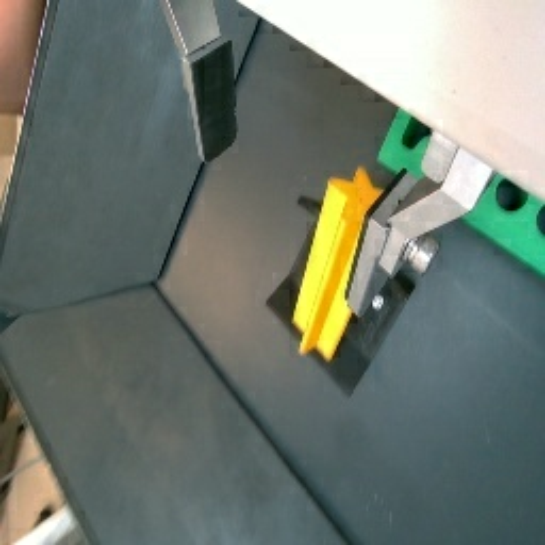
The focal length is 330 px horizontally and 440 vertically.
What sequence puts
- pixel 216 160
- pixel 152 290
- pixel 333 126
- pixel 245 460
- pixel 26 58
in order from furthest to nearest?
pixel 26 58 → pixel 152 290 → pixel 216 160 → pixel 245 460 → pixel 333 126

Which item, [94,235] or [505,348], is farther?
[94,235]

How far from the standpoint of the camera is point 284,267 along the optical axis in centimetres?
41.2

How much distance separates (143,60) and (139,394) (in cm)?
32.1

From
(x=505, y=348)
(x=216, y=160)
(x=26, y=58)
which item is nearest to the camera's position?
(x=505, y=348)

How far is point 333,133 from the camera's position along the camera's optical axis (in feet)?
1.23

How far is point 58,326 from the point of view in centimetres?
48.4

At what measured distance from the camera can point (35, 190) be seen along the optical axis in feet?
1.43

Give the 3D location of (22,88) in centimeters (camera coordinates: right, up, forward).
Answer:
(-45.3, 25.6, 61.0)

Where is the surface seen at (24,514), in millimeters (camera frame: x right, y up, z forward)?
(-1523, -1143, 2077)

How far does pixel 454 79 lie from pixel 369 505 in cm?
39.0

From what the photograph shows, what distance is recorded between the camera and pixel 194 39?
0.14 metres

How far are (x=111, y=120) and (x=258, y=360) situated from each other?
11.74 inches

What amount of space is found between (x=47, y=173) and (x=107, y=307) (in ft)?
0.52

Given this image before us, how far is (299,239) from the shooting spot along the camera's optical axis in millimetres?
400

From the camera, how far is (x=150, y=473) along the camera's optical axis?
0.41 m

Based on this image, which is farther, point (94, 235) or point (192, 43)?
point (94, 235)

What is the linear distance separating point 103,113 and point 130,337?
23.0cm

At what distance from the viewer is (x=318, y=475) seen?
40.4cm

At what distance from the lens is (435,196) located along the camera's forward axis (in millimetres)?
98

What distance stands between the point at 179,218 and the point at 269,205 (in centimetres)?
14.3

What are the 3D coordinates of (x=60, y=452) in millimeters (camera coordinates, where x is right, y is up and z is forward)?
(-259, -170, 415)

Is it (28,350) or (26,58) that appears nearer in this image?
(28,350)
